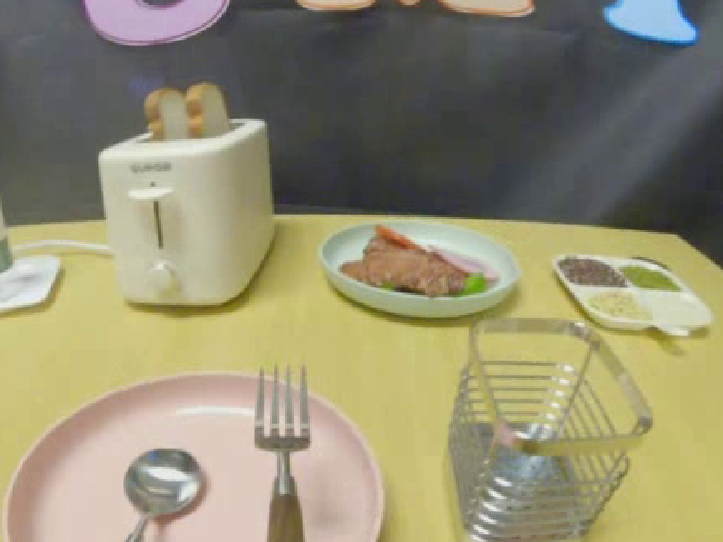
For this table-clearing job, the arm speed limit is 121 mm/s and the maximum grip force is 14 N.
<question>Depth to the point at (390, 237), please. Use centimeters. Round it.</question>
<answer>~60 cm</answer>
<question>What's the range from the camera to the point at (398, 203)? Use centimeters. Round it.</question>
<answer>~88 cm</answer>
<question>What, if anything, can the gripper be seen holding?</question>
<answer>Nothing; no gripper is visible</answer>
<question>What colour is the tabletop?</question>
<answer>Yellow</answer>
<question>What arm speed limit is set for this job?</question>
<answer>121 mm/s</answer>
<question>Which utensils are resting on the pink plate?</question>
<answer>A spoon and a fork are on the pink plate.</answer>
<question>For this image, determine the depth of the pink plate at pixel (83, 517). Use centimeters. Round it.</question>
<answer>~25 cm</answer>
